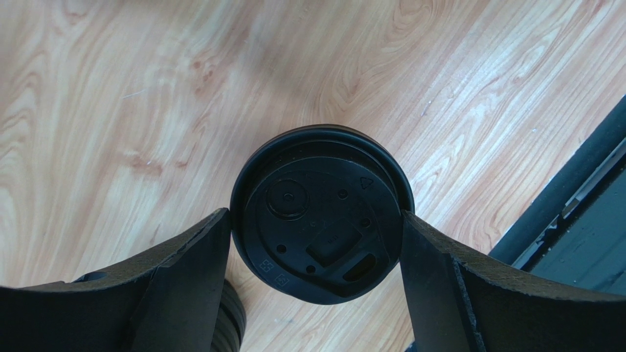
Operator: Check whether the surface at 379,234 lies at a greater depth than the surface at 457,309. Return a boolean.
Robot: true
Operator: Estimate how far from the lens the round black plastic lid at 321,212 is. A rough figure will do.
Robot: 5 in
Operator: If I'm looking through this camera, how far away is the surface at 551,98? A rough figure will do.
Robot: 9 in
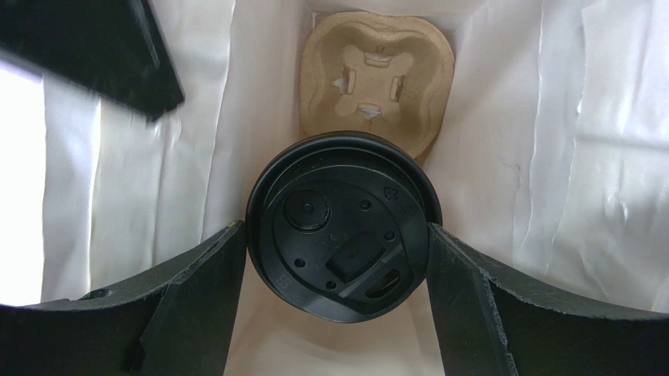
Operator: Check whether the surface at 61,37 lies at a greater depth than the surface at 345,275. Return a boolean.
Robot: false
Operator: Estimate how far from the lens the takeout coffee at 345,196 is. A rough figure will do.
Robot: 5 in
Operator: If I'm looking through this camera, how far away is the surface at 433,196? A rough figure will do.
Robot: 6 in
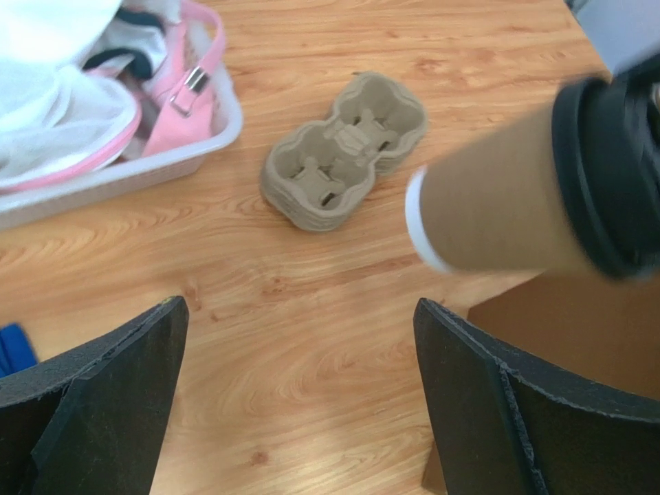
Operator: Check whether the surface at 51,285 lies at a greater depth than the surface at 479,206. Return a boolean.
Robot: true
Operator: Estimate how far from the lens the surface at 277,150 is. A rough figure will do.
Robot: 18 in
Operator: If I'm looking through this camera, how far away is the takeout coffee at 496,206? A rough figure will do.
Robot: 8 in
